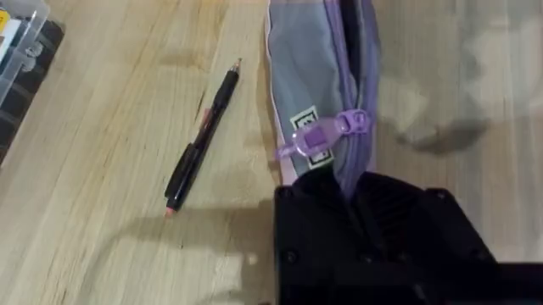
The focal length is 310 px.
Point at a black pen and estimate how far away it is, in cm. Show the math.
Position in the image: (202, 140)
Opposite edges: (168, 209), (237, 61)
Size in the image = √((237 − 168)² + (209 − 61)²) = 163 px
Real size ≈ 14.3 cm
Depth = focal length × real size / size in the image = 310 × 14.3 / 163 = 27.2 cm
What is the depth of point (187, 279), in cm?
22.5
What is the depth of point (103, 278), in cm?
22.1
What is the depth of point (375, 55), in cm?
18.1
